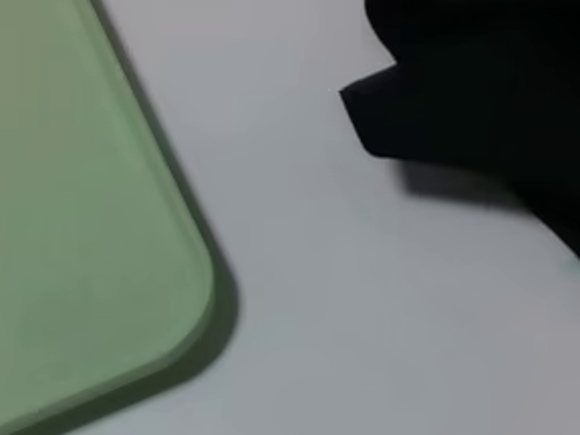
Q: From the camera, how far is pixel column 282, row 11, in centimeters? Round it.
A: 49 cm.
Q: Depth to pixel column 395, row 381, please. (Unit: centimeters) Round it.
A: 39 cm.
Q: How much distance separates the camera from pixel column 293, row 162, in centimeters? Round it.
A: 44 cm.
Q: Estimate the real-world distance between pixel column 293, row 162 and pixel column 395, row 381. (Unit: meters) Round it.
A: 0.10 m.
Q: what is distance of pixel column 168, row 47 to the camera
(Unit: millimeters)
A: 482 mm.
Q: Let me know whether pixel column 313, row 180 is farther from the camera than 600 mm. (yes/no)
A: No.
